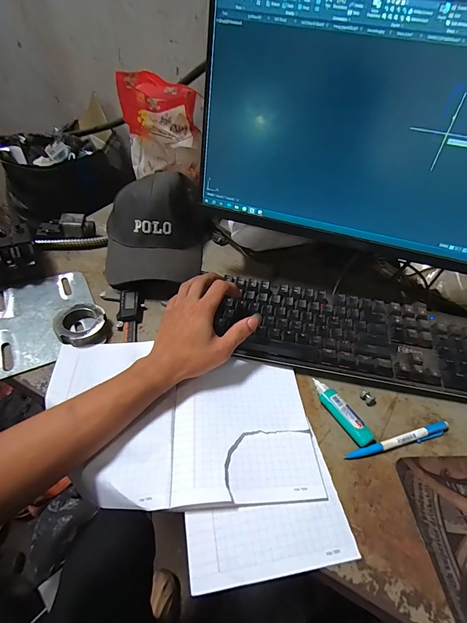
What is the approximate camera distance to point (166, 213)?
1.738 ft

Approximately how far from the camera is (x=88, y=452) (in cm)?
32.5

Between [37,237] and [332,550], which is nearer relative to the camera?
[332,550]

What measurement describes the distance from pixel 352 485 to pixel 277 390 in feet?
0.418

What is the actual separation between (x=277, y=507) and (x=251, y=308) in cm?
24.7

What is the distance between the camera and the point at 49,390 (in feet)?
1.278

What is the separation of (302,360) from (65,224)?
464mm

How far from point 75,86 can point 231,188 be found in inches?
34.22

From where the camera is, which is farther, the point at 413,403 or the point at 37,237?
the point at 37,237

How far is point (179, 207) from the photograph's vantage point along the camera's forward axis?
0.562 meters

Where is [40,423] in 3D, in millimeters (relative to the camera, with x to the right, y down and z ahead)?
(-188, 109, 314)

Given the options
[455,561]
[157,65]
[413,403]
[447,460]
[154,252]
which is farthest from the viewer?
[157,65]

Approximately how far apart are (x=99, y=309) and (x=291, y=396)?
0.291 meters

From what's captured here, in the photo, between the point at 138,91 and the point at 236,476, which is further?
the point at 138,91

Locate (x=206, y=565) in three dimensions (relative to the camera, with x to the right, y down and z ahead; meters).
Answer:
(-0.024, 0.226, 0.287)

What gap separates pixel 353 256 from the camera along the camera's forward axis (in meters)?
0.514

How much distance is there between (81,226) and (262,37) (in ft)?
1.322

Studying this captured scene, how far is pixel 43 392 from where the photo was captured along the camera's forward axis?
388 mm

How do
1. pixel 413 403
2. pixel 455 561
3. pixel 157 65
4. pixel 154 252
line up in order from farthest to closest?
1. pixel 157 65
2. pixel 154 252
3. pixel 413 403
4. pixel 455 561

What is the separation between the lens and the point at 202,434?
350 millimetres

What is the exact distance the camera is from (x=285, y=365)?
43.6 centimetres

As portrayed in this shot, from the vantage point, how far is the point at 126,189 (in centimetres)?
53.1

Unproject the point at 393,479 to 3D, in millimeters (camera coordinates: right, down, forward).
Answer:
(171, 180, 343)
